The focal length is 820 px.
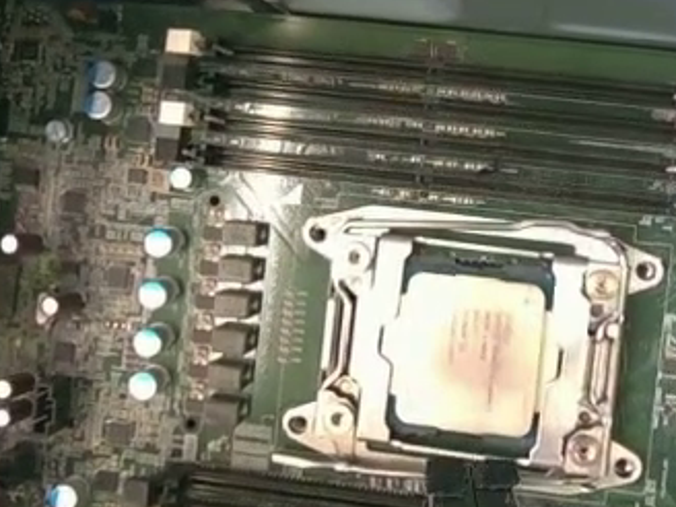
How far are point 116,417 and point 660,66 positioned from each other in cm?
18.9

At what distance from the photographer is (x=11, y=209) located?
256 millimetres

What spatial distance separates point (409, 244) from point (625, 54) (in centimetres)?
8.1

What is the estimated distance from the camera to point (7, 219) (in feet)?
0.841

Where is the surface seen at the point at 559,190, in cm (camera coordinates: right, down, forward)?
(6.3, -1.8, 22.7)

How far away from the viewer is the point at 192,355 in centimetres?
24.9

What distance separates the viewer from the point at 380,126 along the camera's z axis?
234 mm

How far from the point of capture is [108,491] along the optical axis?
25.6cm

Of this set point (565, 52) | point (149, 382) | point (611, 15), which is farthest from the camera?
point (149, 382)

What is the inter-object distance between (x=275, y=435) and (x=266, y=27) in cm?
11.9

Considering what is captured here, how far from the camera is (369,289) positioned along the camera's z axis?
0.770 ft

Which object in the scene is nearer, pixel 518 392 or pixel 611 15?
pixel 611 15

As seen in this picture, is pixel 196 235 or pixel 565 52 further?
pixel 196 235

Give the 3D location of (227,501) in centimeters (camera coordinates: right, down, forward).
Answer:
(-3.2, 7.2, 25.0)

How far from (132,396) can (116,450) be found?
0.055 feet

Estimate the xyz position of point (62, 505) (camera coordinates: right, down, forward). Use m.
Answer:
(-0.078, 0.072, 0.250)

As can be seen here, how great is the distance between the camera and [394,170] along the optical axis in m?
0.234

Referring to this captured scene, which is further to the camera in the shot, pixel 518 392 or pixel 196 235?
pixel 196 235

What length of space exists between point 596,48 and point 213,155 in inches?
4.51

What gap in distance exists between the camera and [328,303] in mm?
240

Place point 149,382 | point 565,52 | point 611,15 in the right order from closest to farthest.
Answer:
point 611,15, point 565,52, point 149,382

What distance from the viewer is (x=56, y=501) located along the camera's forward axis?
250 mm

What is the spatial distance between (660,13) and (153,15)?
14.5cm
